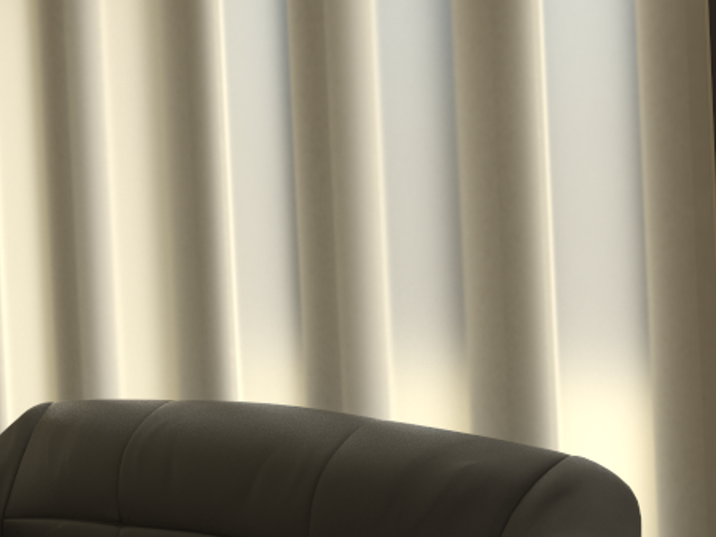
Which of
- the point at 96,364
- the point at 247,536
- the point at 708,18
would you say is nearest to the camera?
the point at 708,18

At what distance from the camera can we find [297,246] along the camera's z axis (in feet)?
12.9

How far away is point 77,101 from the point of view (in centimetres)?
451

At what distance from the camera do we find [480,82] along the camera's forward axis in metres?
3.49

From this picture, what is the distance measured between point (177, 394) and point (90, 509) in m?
0.50

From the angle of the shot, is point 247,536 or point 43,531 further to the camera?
point 43,531

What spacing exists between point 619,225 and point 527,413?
1.78 ft

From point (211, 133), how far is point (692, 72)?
1.56m

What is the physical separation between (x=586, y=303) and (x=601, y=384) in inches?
7.7

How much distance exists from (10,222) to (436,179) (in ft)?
5.86

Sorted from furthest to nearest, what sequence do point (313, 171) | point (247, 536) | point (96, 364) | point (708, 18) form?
point (96, 364) > point (313, 171) > point (247, 536) > point (708, 18)

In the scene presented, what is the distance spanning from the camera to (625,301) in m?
3.27

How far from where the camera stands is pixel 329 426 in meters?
3.55

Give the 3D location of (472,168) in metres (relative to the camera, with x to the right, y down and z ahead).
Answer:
(0.29, -0.25, 3.53)

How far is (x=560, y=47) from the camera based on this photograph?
333cm

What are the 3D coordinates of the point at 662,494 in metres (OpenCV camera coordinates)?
(0.70, 0.52, 3.25)

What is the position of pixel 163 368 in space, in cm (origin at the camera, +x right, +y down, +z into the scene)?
(-58, 30, 435)

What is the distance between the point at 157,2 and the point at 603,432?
1891mm

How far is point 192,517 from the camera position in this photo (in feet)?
12.1

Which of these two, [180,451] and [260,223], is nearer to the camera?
[180,451]

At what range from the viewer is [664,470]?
325 cm

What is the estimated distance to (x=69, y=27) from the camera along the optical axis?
4508 mm
